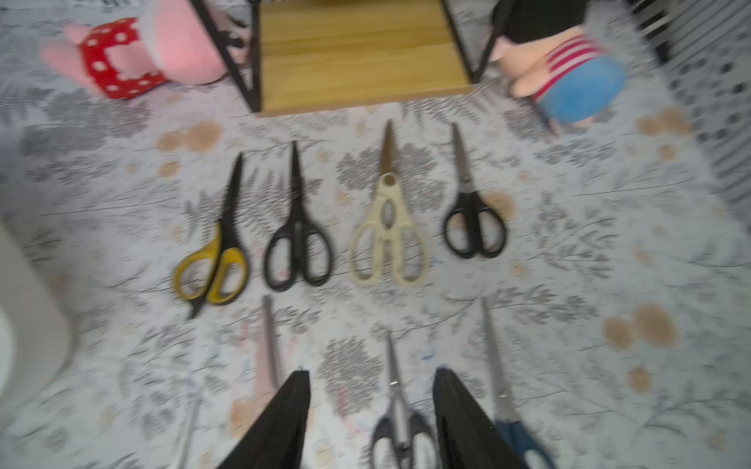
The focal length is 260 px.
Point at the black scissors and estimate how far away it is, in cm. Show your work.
Position in the image: (298, 228)
Edge pixels: (298, 152), (298, 272)
Apparent size = 272 - 152 = 120 px
Actual size: about 14.1 cm
Depth = focal length * actual size / apparent size = 260 * 14.1 / 120 = 30.6 cm
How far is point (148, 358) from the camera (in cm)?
24.8
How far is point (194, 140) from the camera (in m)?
0.33
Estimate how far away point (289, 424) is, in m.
0.07
